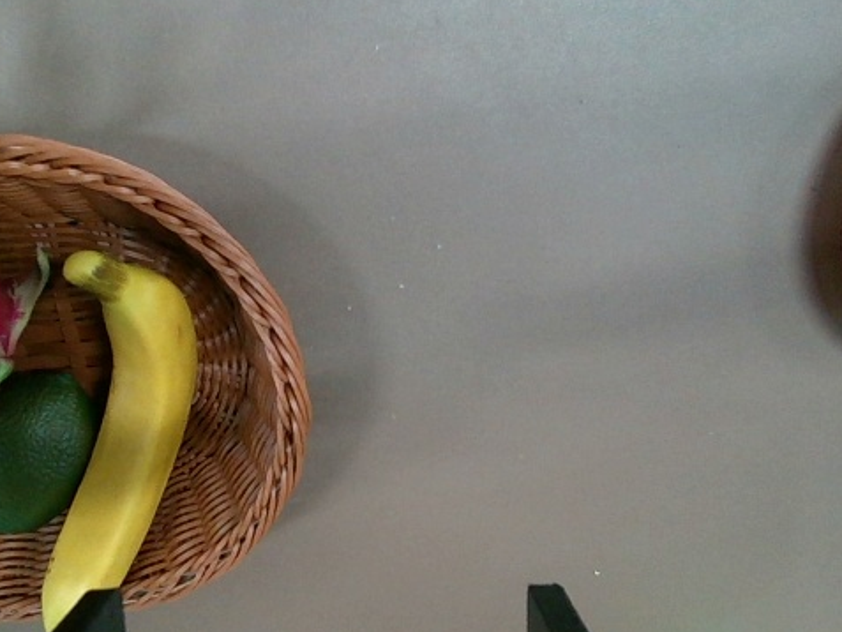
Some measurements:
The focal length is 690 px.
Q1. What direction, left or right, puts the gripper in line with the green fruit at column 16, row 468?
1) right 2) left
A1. 2)

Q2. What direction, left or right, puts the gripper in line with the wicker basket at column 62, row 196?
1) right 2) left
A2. 2)

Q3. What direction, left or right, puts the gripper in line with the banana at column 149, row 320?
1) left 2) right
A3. 1)

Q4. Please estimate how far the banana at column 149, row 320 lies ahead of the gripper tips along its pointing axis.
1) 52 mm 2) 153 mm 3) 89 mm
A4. 2)

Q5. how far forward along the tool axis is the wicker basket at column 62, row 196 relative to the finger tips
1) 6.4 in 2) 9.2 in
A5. 1)

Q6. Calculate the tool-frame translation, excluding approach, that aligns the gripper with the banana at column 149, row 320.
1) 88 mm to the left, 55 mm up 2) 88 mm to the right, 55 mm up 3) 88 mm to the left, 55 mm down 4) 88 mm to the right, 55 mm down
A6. 1)

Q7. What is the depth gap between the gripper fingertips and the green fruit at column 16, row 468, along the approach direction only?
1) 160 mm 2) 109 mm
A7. 1)

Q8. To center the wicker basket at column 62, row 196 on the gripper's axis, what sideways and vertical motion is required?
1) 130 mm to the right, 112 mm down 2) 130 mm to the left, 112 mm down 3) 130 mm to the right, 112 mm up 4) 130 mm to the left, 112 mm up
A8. 4)

